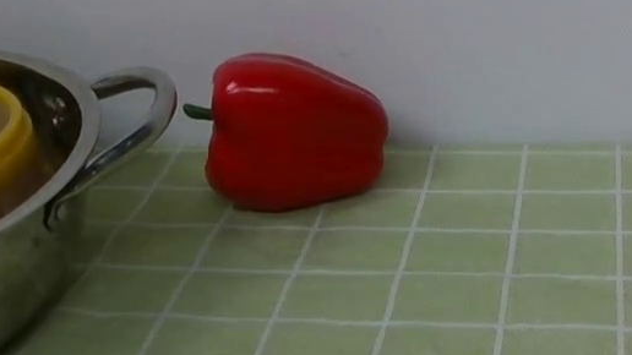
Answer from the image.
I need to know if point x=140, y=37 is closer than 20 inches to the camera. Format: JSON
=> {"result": false}
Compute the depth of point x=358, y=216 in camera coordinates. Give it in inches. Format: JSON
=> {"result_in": 21.1}
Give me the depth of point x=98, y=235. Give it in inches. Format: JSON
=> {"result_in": 21.6}
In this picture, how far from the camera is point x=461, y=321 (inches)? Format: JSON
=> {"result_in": 17.5}
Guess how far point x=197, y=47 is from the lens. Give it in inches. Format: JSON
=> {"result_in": 23.8}
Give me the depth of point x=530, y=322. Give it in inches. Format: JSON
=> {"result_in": 17.2}
